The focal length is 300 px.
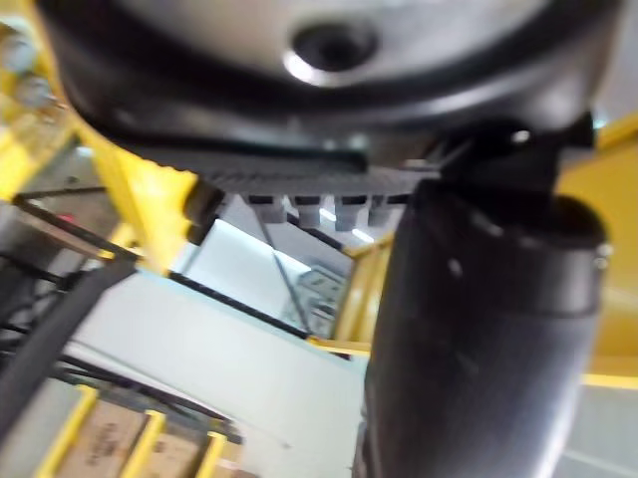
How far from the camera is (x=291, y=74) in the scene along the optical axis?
1.70 inches

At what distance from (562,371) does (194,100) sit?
0.233 feet

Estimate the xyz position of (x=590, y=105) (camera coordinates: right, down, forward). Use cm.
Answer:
(4.0, -2.3, 4.5)

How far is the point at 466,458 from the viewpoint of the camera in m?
0.06

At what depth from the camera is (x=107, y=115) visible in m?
0.04

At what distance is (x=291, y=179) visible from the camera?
0.206 feet

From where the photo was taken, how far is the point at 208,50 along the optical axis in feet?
0.13

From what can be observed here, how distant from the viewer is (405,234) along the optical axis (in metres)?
0.06

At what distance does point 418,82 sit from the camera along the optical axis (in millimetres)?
43

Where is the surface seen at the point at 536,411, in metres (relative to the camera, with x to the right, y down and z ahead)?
(0.034, 0.026, 0.050)

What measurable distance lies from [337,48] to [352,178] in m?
0.03

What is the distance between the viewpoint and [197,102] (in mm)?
45

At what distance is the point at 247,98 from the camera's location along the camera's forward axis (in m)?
0.04

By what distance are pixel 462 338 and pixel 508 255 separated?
16 mm

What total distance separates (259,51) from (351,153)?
0.067 feet

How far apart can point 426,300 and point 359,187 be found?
0.097ft

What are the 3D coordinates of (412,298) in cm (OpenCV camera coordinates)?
(1.6, 0.8, 5.8)
